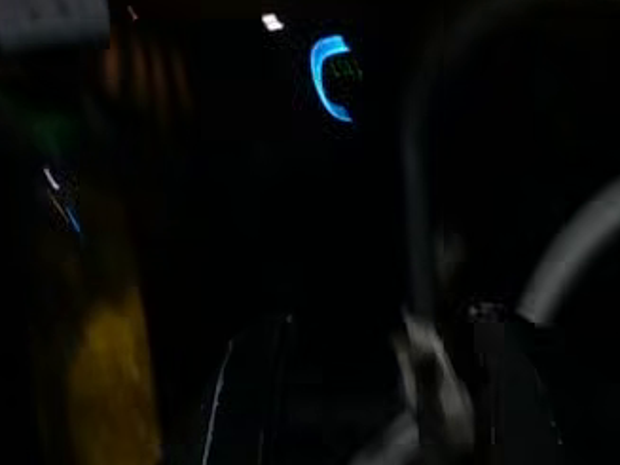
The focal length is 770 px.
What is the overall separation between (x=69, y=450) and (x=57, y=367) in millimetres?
56

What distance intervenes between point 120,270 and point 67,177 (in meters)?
0.06

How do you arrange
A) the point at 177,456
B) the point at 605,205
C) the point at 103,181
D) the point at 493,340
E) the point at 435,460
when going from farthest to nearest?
1. the point at 103,181
2. the point at 435,460
3. the point at 605,205
4. the point at 493,340
5. the point at 177,456

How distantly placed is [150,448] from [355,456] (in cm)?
13.2

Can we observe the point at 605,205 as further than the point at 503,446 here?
Yes

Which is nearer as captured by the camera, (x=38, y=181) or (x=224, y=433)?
(x=224, y=433)

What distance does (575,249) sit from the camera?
336 millimetres

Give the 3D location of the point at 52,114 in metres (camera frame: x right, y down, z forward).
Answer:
(-0.155, -0.071, 0.463)

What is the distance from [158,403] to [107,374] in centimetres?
3.7

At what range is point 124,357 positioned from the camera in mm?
482

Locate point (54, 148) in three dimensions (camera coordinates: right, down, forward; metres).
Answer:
(-0.154, -0.051, 0.463)

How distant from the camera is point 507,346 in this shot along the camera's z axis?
97 mm

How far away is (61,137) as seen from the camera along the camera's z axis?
0.46m

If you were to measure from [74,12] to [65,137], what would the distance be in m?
0.10

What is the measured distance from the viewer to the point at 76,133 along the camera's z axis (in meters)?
0.47

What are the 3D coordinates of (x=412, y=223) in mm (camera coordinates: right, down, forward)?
(57, -6, 431)

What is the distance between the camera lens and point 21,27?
0.52 meters

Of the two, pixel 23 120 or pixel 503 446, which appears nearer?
pixel 503 446

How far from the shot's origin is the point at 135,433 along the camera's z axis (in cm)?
48.6

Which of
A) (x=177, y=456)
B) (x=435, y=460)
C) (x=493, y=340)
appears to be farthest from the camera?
(x=435, y=460)

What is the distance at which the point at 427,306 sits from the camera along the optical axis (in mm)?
439

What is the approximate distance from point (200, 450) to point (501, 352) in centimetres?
4.1

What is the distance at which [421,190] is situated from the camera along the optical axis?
426mm
